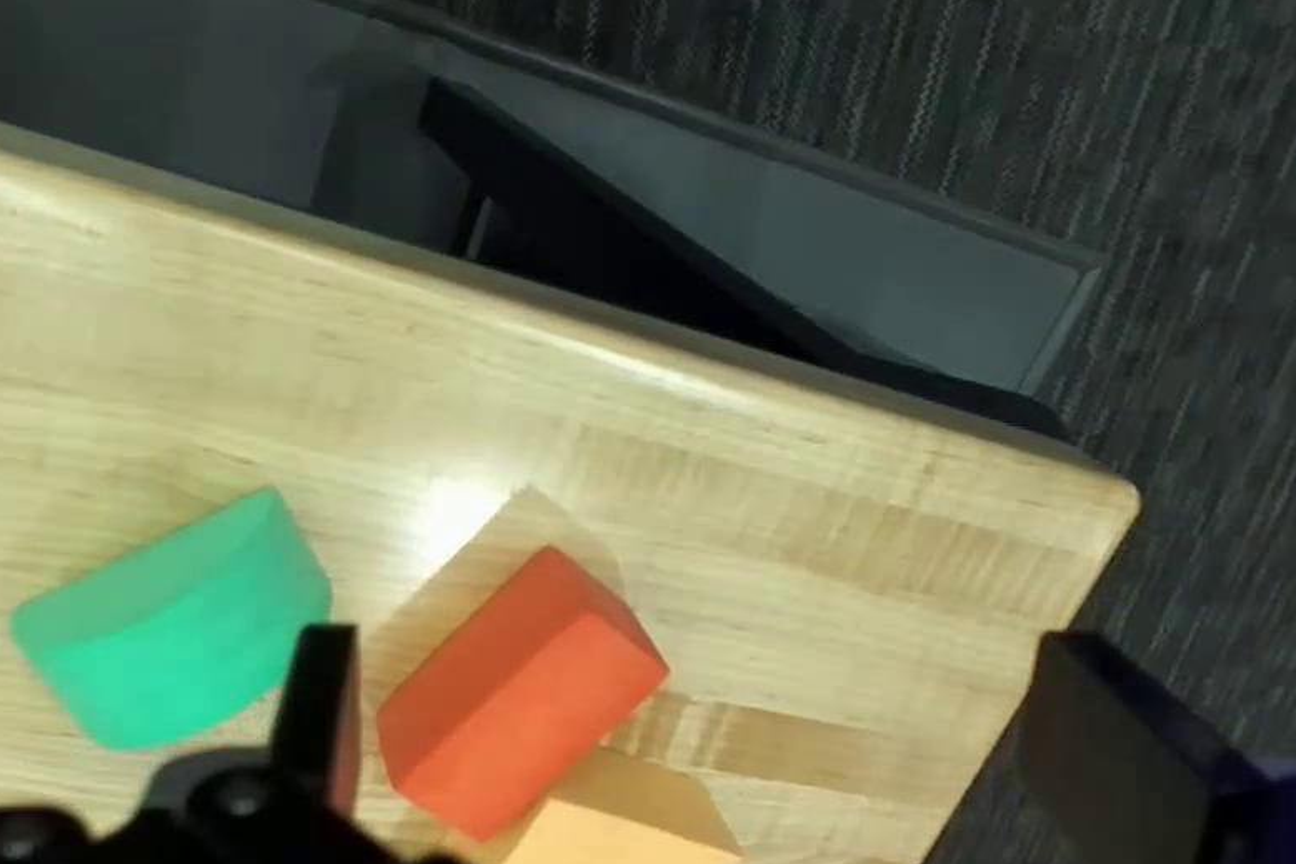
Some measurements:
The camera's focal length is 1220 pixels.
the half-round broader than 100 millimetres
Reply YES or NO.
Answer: NO
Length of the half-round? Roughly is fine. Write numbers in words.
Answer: seventy-six millimetres
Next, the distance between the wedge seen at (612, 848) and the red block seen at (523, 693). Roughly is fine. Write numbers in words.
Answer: sixty-two millimetres
